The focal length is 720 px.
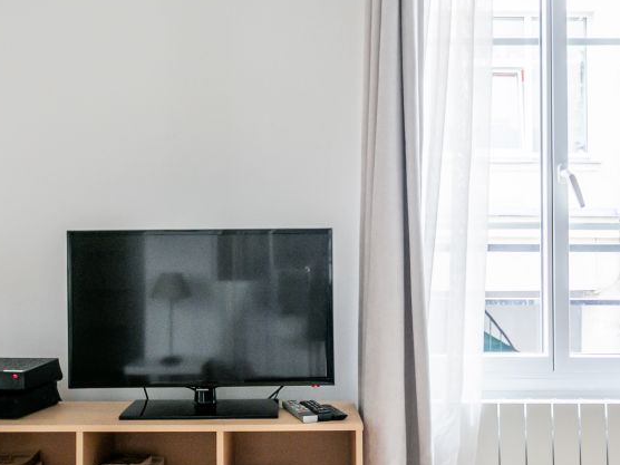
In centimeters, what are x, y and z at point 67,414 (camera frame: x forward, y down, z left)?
(208, 55, 73)

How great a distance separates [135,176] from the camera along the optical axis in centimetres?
242

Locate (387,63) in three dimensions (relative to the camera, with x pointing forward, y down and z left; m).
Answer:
(2.25, -0.50, -0.23)

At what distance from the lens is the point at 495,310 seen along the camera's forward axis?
252 cm

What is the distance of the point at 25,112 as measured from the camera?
2.42m

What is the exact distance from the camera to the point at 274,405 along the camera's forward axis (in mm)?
2173

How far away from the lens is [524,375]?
2.48 metres

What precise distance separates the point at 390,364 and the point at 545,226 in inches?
31.7

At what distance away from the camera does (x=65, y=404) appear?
87.8 inches

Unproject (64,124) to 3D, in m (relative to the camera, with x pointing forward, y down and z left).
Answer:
(2.42, -0.35, 0.82)

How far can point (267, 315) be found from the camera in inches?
84.9

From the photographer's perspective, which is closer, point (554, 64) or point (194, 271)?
point (194, 271)

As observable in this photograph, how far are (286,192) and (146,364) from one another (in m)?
0.73

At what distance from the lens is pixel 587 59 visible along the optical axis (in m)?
2.60

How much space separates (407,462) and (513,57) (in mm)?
1435

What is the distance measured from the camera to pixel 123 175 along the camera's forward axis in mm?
2416

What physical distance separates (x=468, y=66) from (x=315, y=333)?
96 cm

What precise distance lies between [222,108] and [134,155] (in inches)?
13.1

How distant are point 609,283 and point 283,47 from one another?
1375 millimetres

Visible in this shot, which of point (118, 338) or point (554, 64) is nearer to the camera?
point (118, 338)
